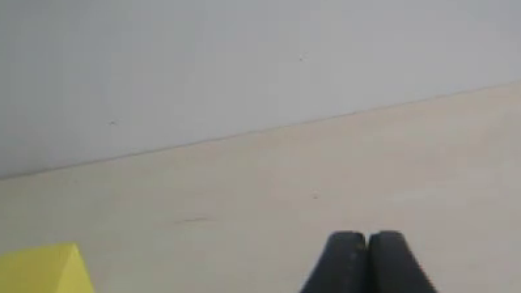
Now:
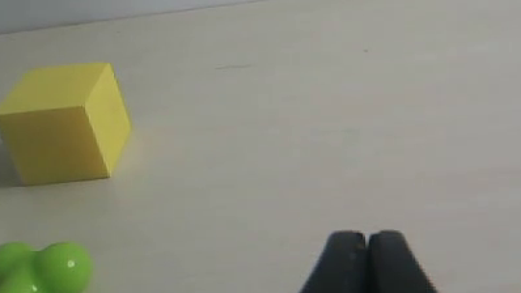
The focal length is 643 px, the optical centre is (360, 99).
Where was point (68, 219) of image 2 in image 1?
out of view
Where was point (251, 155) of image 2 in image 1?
out of view
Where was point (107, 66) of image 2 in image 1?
[73, 245]
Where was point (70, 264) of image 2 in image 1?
out of view
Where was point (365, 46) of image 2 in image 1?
[313, 191]
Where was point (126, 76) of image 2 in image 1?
[87, 235]
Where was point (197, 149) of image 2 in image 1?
out of view
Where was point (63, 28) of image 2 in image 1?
[21, 177]
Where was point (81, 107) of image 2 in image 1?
out of view
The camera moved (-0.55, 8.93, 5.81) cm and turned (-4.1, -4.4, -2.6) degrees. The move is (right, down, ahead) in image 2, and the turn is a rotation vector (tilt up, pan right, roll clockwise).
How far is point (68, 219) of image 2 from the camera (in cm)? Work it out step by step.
In image 1: out of view, so can't triangulate
Depth ≈ 39.8 cm
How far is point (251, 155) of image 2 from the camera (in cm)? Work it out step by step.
In image 1: out of view, so can't triangulate
Depth ≈ 44.2 cm
